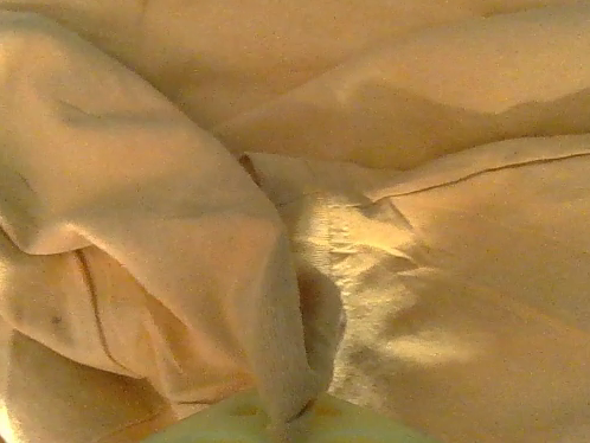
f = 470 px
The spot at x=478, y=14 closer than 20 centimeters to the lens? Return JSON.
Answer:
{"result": true}
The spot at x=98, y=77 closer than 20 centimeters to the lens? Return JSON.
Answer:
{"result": true}
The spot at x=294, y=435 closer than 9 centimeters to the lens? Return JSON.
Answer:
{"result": true}
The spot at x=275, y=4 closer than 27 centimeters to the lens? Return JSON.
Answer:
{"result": true}
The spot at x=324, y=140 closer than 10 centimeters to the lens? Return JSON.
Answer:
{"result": false}
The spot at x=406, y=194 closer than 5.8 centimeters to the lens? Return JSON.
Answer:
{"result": false}
